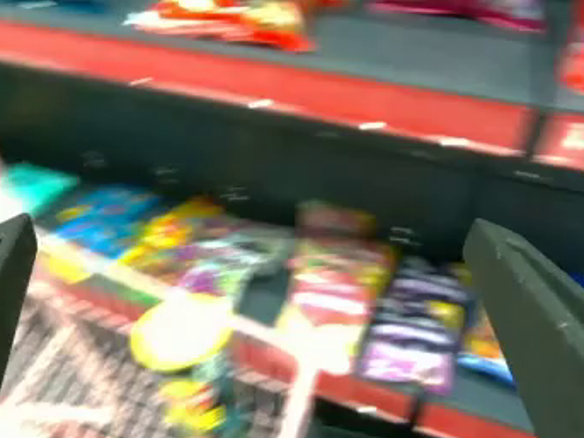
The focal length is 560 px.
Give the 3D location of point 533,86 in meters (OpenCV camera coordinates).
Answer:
(0.202, -0.112, 0.520)

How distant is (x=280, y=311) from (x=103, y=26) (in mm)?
449

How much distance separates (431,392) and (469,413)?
0.050 meters

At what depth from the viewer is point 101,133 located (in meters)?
1.050

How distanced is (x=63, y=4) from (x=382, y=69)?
15.51 inches

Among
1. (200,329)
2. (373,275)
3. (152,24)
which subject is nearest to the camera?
(200,329)

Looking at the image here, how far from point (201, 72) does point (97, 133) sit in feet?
1.832

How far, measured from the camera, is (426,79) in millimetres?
522

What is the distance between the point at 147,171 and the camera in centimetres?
107.8

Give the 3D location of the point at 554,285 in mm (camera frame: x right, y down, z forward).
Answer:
(47, 12, 109)

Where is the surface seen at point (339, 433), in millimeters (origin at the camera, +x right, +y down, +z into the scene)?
(92, 426, 1111)

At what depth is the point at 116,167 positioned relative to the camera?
109.6cm

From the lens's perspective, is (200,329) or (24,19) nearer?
(200,329)

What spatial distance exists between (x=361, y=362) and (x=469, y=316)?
0.180 meters

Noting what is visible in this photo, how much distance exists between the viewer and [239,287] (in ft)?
2.698

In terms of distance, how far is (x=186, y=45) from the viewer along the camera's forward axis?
573 millimetres

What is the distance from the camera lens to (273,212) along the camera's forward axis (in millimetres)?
1028

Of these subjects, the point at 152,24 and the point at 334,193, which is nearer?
the point at 152,24

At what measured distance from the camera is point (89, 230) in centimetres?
90.6

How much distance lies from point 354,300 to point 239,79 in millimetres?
394

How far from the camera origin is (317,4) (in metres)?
0.639

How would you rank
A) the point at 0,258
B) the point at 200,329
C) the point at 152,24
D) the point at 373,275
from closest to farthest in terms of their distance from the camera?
1. the point at 0,258
2. the point at 200,329
3. the point at 152,24
4. the point at 373,275

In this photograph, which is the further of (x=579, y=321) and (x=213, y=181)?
(x=213, y=181)
